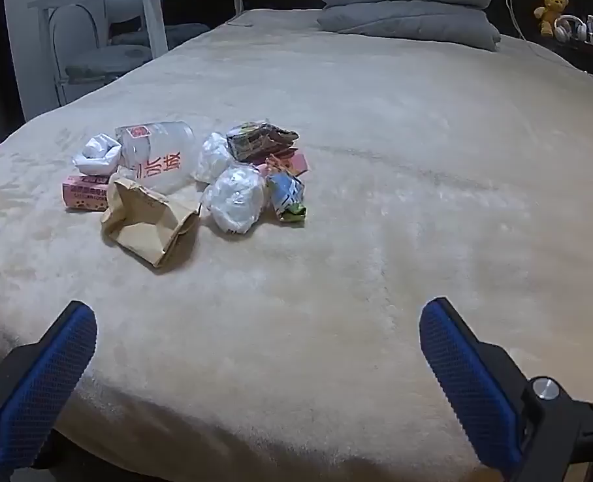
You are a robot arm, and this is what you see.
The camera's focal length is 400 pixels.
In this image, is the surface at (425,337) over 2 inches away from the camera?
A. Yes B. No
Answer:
A
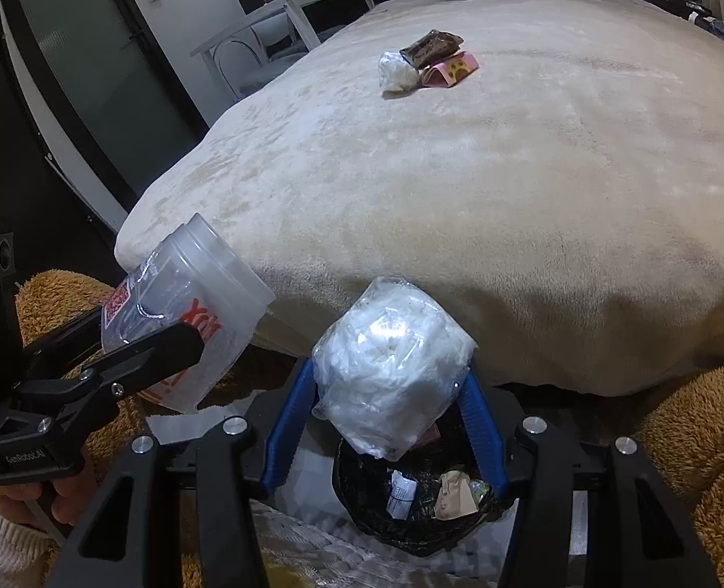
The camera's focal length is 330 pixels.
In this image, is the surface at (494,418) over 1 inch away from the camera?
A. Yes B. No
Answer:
A
